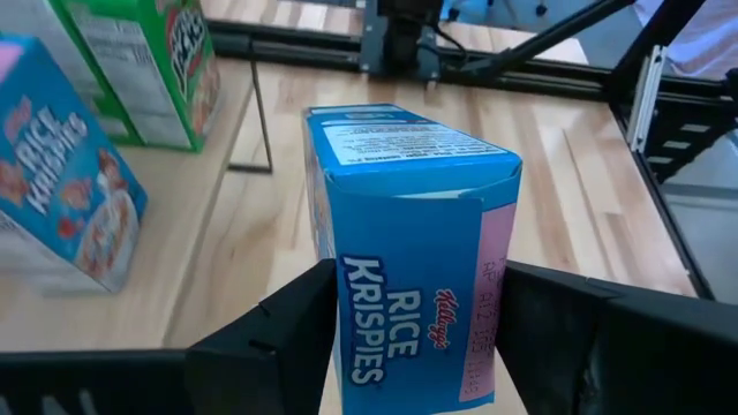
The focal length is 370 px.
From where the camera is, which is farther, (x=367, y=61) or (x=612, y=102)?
(x=612, y=102)

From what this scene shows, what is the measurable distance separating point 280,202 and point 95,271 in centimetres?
26.0

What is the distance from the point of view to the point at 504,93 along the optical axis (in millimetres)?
620

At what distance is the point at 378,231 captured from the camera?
76 mm

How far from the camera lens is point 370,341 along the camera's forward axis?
0.085 metres

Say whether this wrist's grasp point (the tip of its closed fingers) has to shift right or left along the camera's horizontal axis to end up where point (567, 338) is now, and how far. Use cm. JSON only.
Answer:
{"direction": "right", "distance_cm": 2.3}

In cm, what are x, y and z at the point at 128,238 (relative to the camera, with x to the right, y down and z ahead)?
(-15.3, 1.7, 23.2)

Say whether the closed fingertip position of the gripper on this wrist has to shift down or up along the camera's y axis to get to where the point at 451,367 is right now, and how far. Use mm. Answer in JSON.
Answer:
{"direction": "down", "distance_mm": 19}

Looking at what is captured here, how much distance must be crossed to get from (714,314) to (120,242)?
0.263 m

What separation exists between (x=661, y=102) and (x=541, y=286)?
731mm

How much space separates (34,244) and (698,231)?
7.125 feet

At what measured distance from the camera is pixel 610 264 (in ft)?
1.501

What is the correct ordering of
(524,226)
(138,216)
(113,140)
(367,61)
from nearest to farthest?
(138,216) < (113,140) < (524,226) < (367,61)

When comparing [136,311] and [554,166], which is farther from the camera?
[554,166]

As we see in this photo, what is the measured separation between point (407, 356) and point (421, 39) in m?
0.607

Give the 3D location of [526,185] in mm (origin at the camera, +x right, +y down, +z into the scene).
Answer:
(213, -36, 515)

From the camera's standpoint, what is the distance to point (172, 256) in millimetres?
241

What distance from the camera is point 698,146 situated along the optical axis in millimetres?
693

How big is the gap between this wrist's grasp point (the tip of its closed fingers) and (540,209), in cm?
44.0

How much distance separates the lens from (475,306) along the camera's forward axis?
0.087 metres

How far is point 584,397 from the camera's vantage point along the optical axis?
6.0 cm

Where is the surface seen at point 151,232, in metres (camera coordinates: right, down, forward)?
(-0.148, 0.014, 0.249)

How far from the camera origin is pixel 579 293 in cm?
6.7

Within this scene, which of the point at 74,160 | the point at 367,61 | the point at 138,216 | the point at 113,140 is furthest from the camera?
the point at 367,61

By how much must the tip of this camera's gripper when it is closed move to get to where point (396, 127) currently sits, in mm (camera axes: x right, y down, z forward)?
(-3, -45, 8)

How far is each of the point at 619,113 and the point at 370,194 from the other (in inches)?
27.63
